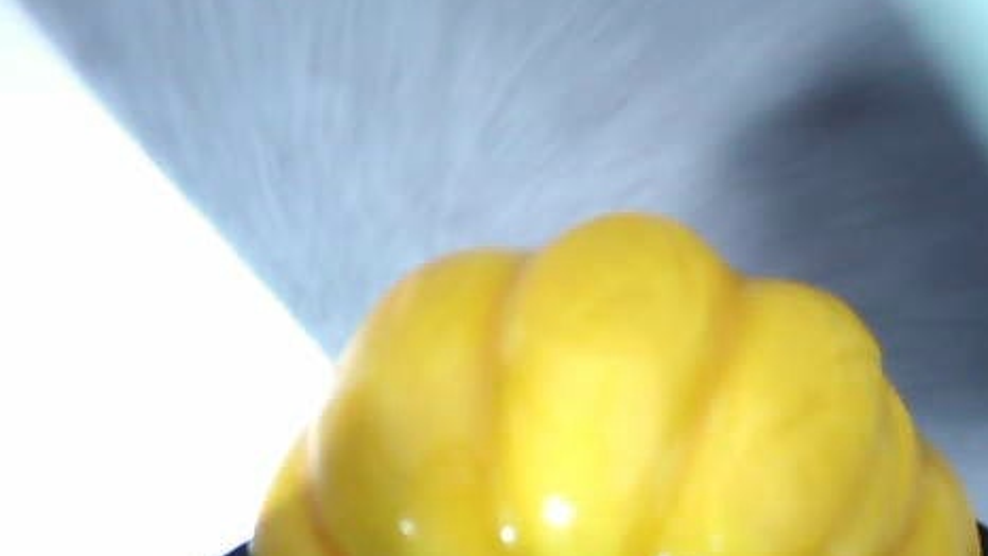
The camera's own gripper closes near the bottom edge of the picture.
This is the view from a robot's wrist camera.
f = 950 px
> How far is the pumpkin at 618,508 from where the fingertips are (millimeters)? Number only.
48
